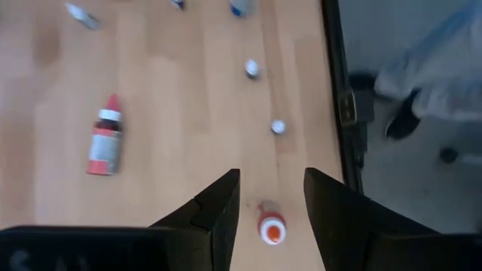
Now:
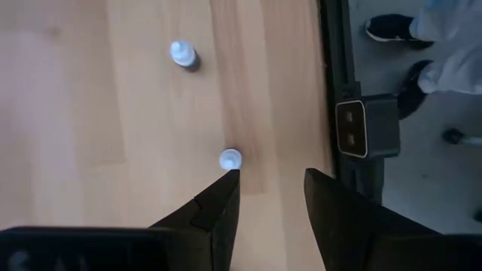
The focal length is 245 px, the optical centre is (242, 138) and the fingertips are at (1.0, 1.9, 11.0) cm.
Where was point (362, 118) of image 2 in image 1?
[353, 102]
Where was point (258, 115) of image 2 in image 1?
[292, 105]
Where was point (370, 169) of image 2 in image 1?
[359, 134]
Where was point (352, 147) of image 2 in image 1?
[349, 119]
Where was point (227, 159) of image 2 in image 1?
[277, 124]
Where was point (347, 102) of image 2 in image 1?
[344, 94]
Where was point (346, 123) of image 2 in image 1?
[344, 106]
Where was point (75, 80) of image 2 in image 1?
[183, 84]
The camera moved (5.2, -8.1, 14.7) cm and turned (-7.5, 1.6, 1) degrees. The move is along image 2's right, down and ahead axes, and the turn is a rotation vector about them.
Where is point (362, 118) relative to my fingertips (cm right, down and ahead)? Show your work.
In image 1: (353, 102)
Lens distortion: small
Corrected for the turn = (353, 102) rotated by (7.5, -1.6, -1) degrees = (347, 67)
Disparity in y = 67 - 118 = -51 px
Pixels from centre = 67 - 138 = -71 px
Depth = (focal length * move down - pixels from centre * move ahead) / disparity = (245 * (-8.1) - (-71) * 14.7) / (-51) = (-1984.5 - (-1043.7)) / (-51) = -940.8 / (-51) = 18.4 cm
Right of the camera = (x - centre x) * depth / focal length = (362 - 242) * 18.4 / 245 = 9.0 cm
Down from the camera = (y - centre y) * depth / focal length = (118 - 138) * 18.4 / 245 = -1.5 cm
Offset = (right, down, depth) - fingertips = (9.0, -1.5, 18.4) - (1.0, 1.9, 11.0) = (8.0, -3.4, 7.4) cm
Would closing now pinch that exact spot? no
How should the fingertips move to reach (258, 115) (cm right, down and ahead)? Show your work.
In image 1: (292, 105)
Lens distortion: small
Corrected for the turn = (292, 105) rotated by (7.5, -1.6, -1) degrees = (285, 71)
Disparity in y = 71 - 115 = -44 px
Pixels from centre = 71 - 138 = -67 px
Depth = (focal length * move down - pixels from centre * move ahead) / disparity = (245 * (-8.1) - (-67) * 14.7) / (-44) = (-1984.5 - (-984.9)) / (-44) = -999.6 / (-44) = 22.7 cm
Right of the camera = (x - centre x) * depth / focal length = (258 - 242) * 22.7 / 245 = 1.5 cm
Down from the camera = (y - centre y) * depth / focal length = (115 - 138) * 22.7 / 245 = -2.1 cm
Offset = (right, down, depth) - fingertips = (1.5, -2.1, 22.7) - (1.0, 1.9, 11.0) = (0.5, -4.0, 11.7) cm
Would closing now pinch that exact spot? no
